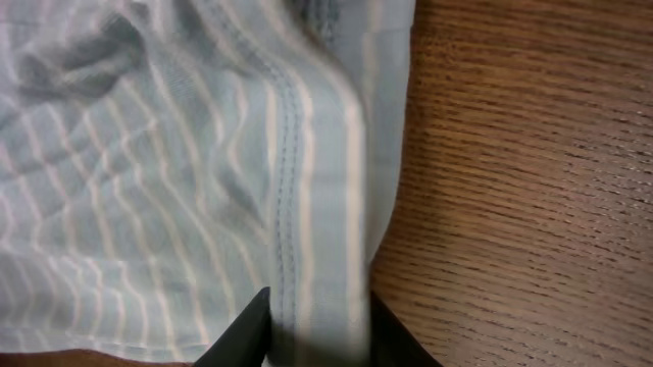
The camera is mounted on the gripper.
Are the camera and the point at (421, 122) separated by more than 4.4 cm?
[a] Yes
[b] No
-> [a]
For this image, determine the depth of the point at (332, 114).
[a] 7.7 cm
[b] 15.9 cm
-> [a]
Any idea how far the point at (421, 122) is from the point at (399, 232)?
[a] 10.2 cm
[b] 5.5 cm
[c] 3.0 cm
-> [c]
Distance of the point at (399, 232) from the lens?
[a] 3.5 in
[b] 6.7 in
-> [a]
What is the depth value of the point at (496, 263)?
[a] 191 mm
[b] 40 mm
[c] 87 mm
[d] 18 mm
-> [c]
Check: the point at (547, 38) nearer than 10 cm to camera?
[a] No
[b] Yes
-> [b]
